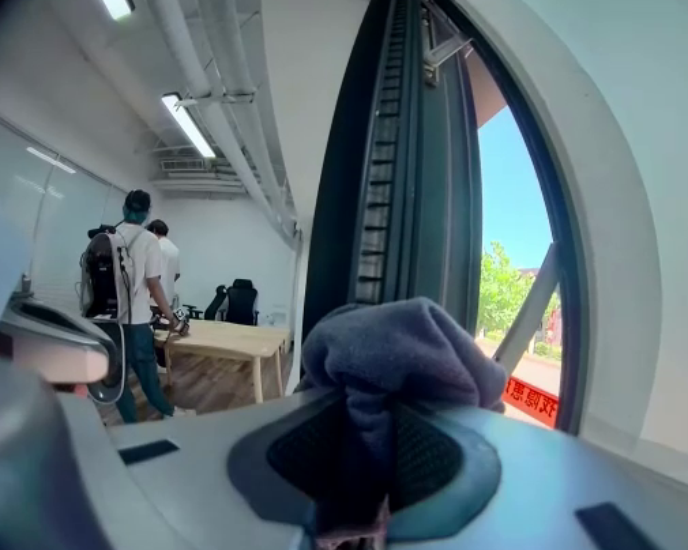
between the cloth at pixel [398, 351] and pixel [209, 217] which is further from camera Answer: Pixel [209, 217]
